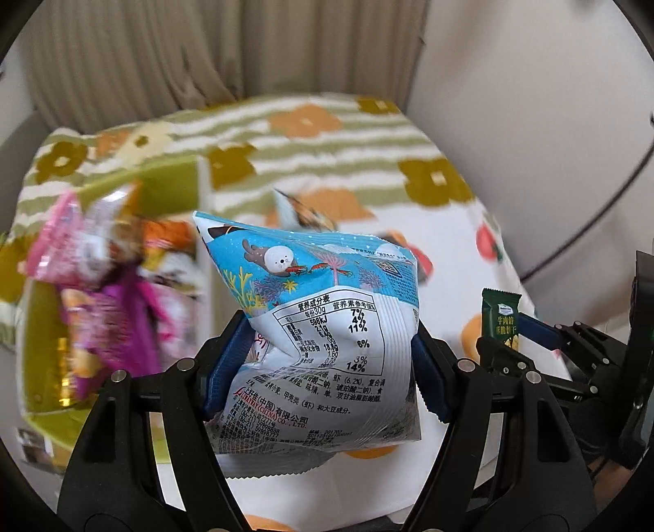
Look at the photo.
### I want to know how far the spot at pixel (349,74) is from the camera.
1116 millimeters.

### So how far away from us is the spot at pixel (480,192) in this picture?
884 millimeters.

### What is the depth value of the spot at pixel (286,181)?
716 millimeters.

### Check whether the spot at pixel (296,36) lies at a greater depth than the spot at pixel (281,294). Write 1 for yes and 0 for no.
1

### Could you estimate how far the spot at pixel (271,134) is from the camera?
864 millimeters.

